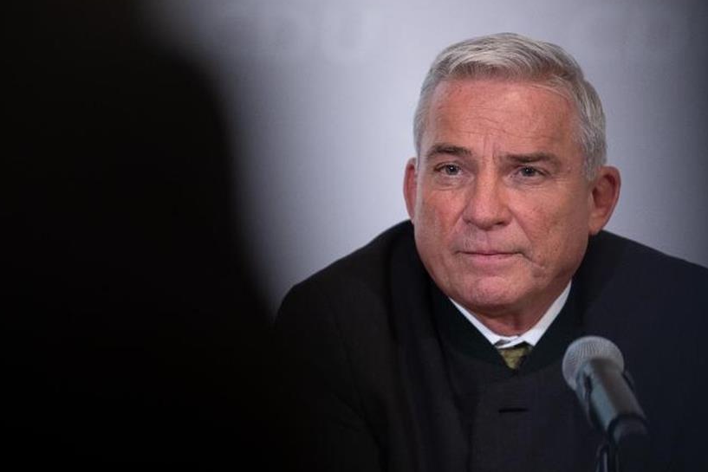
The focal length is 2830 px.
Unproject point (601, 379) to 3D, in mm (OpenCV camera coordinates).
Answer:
(457, 265, 5213)

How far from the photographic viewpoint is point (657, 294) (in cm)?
598

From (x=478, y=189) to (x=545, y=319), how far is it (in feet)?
1.17

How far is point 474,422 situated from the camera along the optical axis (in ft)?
19.3

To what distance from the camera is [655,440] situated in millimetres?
5978

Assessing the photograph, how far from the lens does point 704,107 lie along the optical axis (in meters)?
6.00

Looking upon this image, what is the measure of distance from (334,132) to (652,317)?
0.78 m

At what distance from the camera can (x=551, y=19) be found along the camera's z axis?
5967 millimetres

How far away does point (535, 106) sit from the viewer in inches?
226

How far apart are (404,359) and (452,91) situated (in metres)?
0.58

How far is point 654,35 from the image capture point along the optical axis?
5.99m

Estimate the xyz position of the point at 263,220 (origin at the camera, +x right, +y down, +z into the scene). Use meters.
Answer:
(-0.19, -0.03, 6.04)

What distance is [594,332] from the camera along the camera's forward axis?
19.5ft

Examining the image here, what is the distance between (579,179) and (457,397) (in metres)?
0.52

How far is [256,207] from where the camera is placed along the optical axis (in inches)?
238

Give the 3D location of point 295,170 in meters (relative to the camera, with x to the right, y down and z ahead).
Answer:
(-0.12, -0.14, 6.02)

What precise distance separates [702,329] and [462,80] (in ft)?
2.47

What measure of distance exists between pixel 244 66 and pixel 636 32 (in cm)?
84
